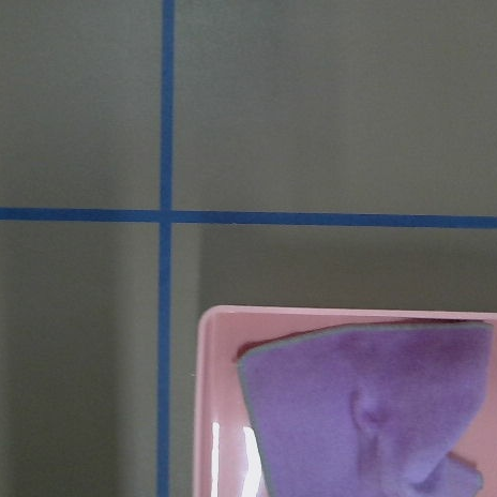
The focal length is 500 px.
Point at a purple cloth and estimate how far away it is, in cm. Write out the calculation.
Pixel: (361, 409)
Edge pixels: (251, 417), (471, 417)
Span in pixels = 471 - 251 = 220 px
True span ≈ 17.8 cm
Depth = focal length × true span / span in pixels = 500 × 17.8 / 220 = 40.5 cm
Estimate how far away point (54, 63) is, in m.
0.41
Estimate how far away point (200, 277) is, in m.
0.41
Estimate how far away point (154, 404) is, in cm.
41.0
